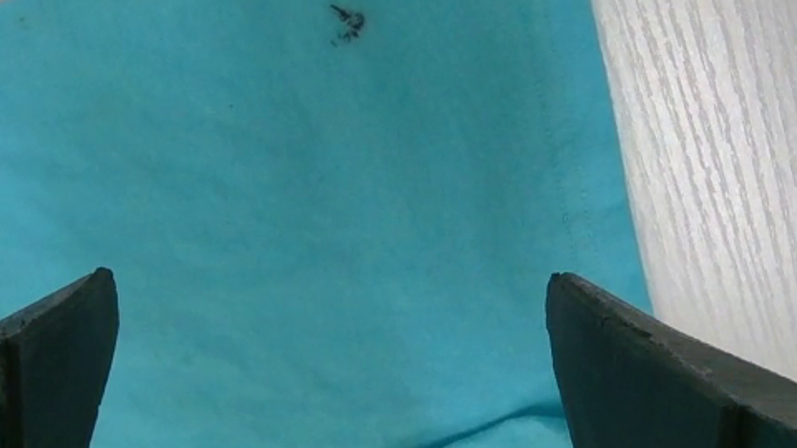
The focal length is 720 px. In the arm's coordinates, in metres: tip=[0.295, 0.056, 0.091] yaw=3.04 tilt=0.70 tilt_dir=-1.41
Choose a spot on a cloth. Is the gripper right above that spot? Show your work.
Cloth: at (276, 170)
Spot straight below the gripper: (388, 209)
Offset right in the image ≈ -0.036 m
Offset up in the image ≈ 0.011 m
Image right, in the arm's axes = (cos(yaw), sin(yaw)) = (cos(3.04), sin(3.04)) = (-0.995, 0.101)
Image up, in the arm's axes = (-sin(yaw), cos(yaw)) = (-0.101, -0.995)
Move = offset right · image right + offset up · image up = -0.036 · (-0.995, 0.101) + 0.011 · (-0.101, -0.995) = (0.035, -0.015) m
Goal = tip + move = (0.295, 0.056) + (0.035, -0.015) = (0.330, 0.041) m
Distance to move = √(0.035² + (-0.015)²) = 0.038 m
Lined up (within 0.02 m)? 0.038 ≥ 0.02, so no
